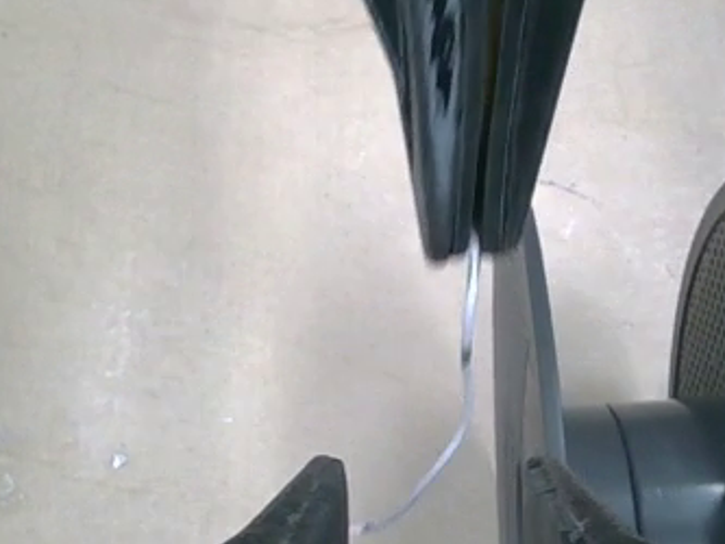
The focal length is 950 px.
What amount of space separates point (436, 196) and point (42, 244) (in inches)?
12.26

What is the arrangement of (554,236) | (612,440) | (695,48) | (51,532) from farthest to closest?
(695,48) > (554,236) > (51,532) > (612,440)

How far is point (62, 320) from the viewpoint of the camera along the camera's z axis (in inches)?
15.36

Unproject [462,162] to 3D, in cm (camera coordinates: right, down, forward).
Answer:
(1.3, -1.4, 12.2)

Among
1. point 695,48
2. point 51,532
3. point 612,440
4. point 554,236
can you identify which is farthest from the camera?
point 695,48

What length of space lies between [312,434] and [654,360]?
0.444 ft

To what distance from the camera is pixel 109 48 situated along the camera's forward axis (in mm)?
437

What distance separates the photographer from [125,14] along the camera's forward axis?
44.3 centimetres

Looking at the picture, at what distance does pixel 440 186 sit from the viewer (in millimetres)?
124

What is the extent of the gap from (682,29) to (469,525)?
0.767ft

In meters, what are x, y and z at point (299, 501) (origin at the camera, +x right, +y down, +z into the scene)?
(-0.008, 0.030, 0.122)

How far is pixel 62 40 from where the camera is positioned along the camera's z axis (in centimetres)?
44.1

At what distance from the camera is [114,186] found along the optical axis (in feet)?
1.348

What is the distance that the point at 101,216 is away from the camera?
406mm

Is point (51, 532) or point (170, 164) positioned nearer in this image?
point (51, 532)

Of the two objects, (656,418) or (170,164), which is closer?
(656,418)

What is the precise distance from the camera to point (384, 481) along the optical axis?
1.155 feet

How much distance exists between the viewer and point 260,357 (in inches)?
14.78

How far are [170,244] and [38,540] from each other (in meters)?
0.127

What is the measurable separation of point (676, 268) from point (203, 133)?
20.5cm

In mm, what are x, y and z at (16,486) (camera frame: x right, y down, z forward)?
(-132, 83, 366)

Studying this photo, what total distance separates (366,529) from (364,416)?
43 mm
